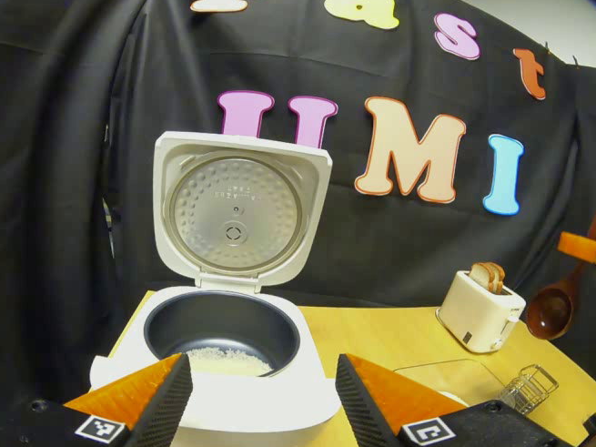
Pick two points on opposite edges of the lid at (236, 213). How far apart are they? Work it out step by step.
Actual span ≈ 22.2 cm
Edges: (153, 204), (318, 222)
Apparent span = √((318 - 153)² + (222 - 204)²) = 166 px
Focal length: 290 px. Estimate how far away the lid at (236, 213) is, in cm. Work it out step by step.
Depth = focal length · actual span / apparent span = 290 · 22.2 / 166 = 38.8 cm
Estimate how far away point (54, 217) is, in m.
0.512
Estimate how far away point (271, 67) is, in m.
0.629
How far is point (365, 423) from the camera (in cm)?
8.3
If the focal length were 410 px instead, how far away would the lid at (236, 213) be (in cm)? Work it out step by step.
Depth = focal length · actual span / apparent span = 410 · 22.2 / 166 = 54.8 cm
